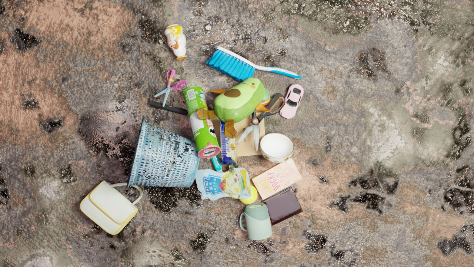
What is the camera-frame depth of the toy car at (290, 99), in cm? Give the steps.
Edge pixels: (298, 84), (285, 118)
True span across the view ≈ 12.4 cm
Span in pixels = √((298 − 285)² + (118 − 84)²) = 36 px
Focal length ≈ 340 px
Depth = focal length × true span / span in pixels = 340 × 12.4 / 36 = 117.1 cm
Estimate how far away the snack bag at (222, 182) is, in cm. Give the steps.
Edge pixels: (196, 185), (250, 183)
True span across the view ≈ 18.1 cm
Span in pixels = √((250 − 196)² + (185 − 183)²) = 54 px
Depth = focal length × true span / span in pixels = 340 × 18.1 / 54 = 114.0 cm
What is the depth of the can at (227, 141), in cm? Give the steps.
Edge pixels: (223, 122), (226, 164)
True span across the view ≈ 13.9 cm
Span in pixels = √((226 − 223)² + (164 − 122)²) = 42 px
Depth = focal length × true span / span in pixels = 340 × 13.9 / 42 = 112.5 cm
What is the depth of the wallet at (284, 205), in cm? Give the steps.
Edge pixels: (268, 212), (297, 198)
True span across the view ≈ 11.1 cm
Span in pixels = √((297 − 268)² + (212 − 198)²) = 32 px
Depth = focal length × true span / span in pixels = 340 × 11.1 / 32 = 117.9 cm
